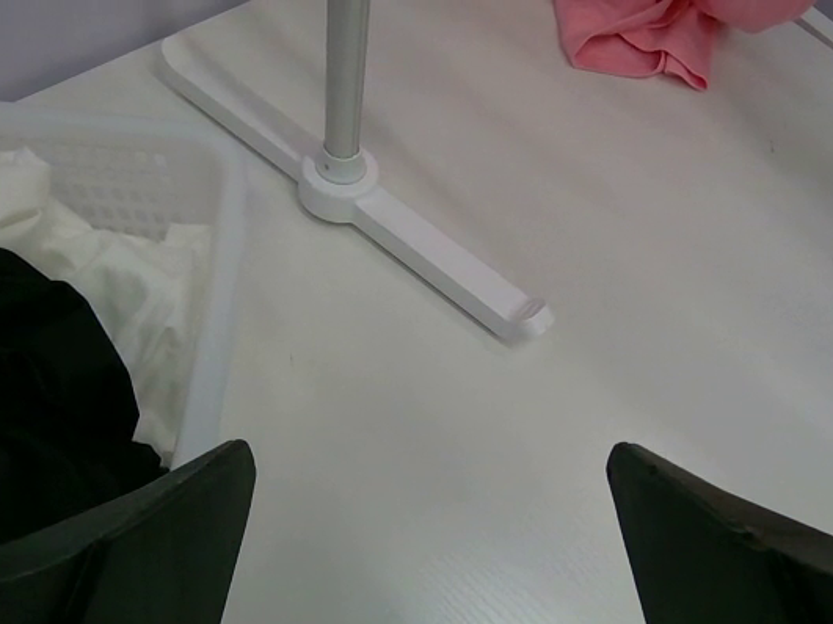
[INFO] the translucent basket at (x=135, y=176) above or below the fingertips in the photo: above
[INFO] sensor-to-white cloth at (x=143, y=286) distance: 0.314 metres
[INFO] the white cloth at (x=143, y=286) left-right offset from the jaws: 0.154 metres to the left
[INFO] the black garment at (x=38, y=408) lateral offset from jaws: 0.168 metres to the left
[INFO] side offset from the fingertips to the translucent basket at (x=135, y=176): 0.177 metres to the left
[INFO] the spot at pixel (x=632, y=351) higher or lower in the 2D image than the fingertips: higher
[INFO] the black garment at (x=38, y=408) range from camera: 0.254 metres
